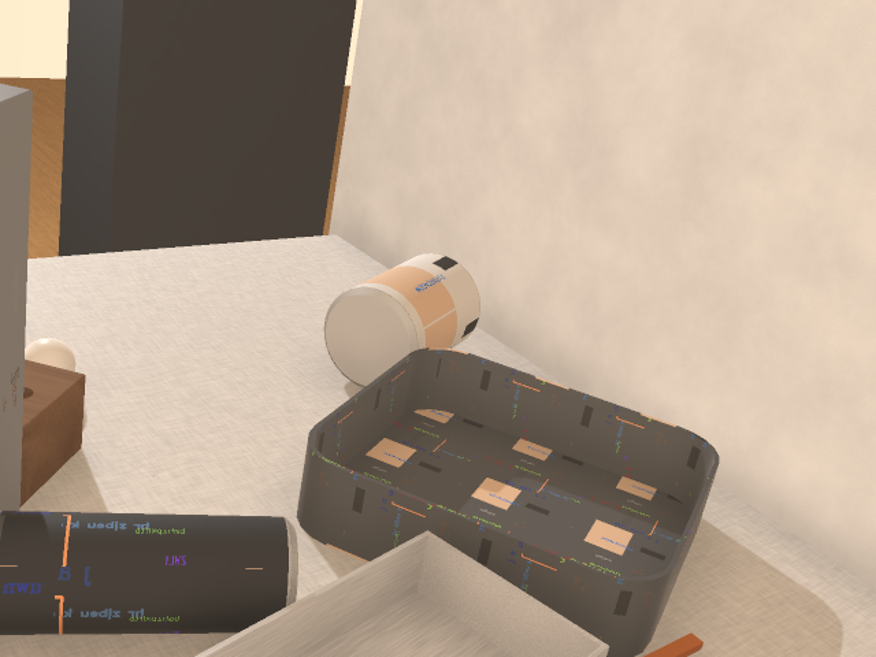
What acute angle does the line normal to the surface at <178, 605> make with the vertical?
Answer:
84°.
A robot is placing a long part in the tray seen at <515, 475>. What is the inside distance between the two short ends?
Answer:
20.0cm.
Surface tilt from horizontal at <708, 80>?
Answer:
90°.
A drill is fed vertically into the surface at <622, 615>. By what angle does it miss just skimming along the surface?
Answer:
0°.
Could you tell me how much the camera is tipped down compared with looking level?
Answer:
23°.
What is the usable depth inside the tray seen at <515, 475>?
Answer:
4.6cm.
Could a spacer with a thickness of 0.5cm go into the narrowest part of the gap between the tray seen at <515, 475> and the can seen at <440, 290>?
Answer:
Yes.
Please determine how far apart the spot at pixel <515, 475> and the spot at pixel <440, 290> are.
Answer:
15.5cm.
